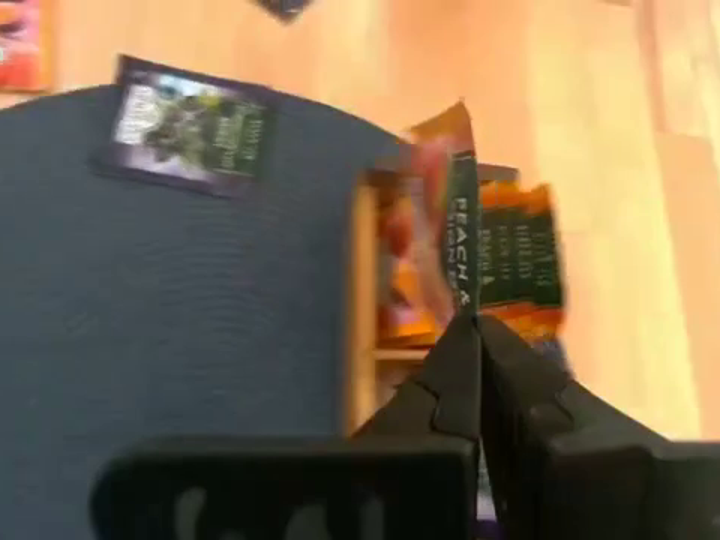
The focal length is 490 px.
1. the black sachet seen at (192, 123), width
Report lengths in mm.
71 millimetres
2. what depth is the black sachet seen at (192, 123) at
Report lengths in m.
0.248 metres
